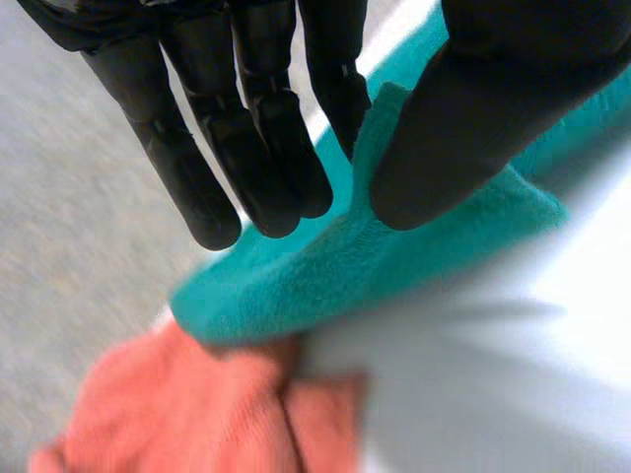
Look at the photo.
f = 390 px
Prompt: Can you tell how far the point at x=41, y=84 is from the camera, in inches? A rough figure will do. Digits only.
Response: 22

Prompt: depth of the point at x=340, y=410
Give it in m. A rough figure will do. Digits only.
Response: 0.21

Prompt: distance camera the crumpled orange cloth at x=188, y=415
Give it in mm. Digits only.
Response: 295

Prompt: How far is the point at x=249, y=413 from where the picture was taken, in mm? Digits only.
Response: 212

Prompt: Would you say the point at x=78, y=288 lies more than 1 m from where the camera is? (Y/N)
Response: N.

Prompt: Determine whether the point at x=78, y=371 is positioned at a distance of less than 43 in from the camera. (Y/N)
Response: Y.

